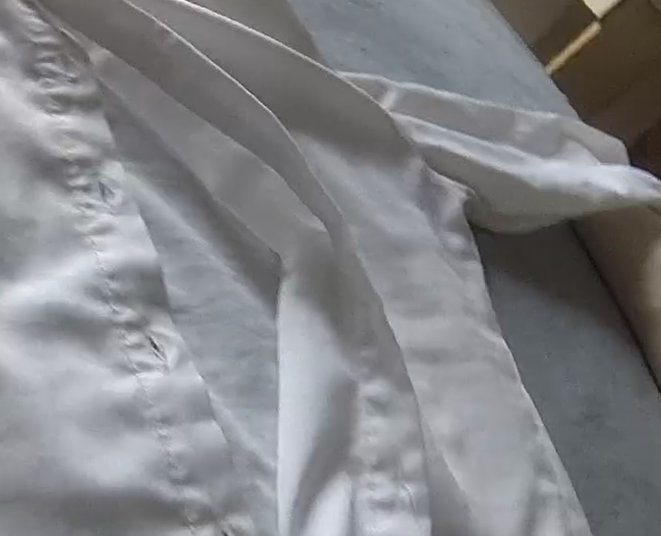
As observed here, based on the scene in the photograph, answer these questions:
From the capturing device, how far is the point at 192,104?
0.32m

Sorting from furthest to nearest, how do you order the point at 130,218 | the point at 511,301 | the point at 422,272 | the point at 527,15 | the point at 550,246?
the point at 527,15, the point at 550,246, the point at 511,301, the point at 422,272, the point at 130,218

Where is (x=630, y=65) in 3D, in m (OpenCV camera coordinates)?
(0.639, -0.451, 1.465)

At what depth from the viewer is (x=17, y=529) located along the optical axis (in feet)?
0.55

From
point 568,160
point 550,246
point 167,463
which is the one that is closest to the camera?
point 167,463

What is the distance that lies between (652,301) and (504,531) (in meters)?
0.28

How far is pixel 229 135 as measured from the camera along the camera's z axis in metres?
0.32

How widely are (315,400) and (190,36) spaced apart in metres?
0.18

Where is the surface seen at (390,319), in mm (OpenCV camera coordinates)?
(25, 21, 312)

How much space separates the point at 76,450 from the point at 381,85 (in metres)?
0.32

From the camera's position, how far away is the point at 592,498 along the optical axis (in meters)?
0.34

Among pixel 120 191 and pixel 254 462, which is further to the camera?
pixel 120 191

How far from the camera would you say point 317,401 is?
259mm

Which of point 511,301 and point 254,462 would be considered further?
point 511,301

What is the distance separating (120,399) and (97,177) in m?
0.09

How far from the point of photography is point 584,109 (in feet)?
5.11

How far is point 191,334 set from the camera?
9.57 inches

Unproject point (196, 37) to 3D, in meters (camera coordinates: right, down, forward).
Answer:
(-0.060, -0.110, 0.337)

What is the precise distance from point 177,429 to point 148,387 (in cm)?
1.6

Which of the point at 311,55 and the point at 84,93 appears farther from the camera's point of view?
the point at 311,55

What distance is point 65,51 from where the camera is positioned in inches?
11.26

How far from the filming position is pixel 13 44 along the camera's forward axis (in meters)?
0.27

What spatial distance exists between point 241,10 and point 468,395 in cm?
22.1
